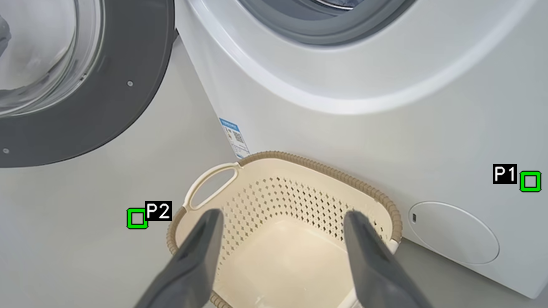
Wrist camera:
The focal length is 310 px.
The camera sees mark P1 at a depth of twenty-four centimetres.
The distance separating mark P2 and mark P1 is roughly sixty-three centimetres.
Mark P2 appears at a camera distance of sixty-two centimetres.
